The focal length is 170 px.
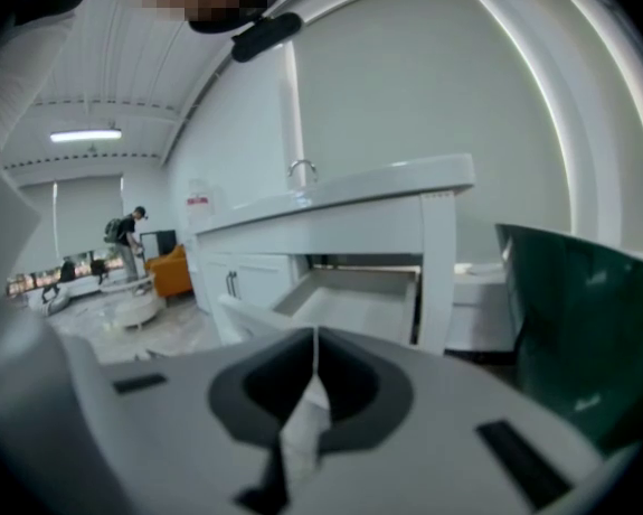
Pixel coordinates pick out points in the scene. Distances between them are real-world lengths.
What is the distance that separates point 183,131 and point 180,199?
1.227 meters

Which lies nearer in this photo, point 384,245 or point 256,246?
point 384,245

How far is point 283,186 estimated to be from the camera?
98.3 centimetres

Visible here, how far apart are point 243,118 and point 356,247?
1535 millimetres

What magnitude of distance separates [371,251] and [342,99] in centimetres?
109.9

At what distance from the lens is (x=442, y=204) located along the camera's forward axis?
0.219m

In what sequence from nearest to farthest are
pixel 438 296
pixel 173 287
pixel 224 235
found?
pixel 438 296 → pixel 224 235 → pixel 173 287

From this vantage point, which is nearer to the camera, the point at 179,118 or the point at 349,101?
the point at 349,101

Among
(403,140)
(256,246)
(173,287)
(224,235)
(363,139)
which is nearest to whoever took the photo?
(256,246)

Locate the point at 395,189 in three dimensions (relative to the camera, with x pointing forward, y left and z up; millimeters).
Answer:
(246, -119, 107)

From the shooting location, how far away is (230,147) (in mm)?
1211

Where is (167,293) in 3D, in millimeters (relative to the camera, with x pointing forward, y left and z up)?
(1547, 1818, -460)

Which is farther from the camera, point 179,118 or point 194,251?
point 179,118

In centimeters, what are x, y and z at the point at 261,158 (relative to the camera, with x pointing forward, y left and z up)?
(103.7, 42.6, 70.1)

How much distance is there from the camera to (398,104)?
661 millimetres

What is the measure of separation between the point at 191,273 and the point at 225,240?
1324 millimetres

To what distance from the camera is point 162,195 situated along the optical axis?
2931 millimetres

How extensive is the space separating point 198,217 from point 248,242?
1.379 metres

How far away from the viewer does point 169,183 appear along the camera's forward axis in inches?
108.38

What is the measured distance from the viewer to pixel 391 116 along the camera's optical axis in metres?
0.703

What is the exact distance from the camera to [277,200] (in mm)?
367

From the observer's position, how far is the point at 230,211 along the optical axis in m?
0.462

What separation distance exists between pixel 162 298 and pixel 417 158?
8.982 feet
